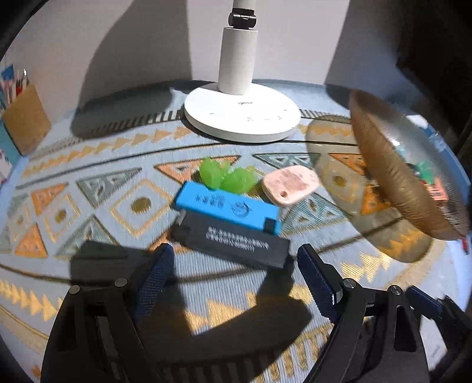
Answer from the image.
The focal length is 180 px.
**From this vantage point, how far off is the patterned cloth?**
129 mm.

**If I'm looking through this camera, how far away is the bright blue block @ x=227, y=208?**
129 mm.

**Order the black block @ x=233, y=244 and the white lamp by distance to the camera: which is closest?**
The black block.

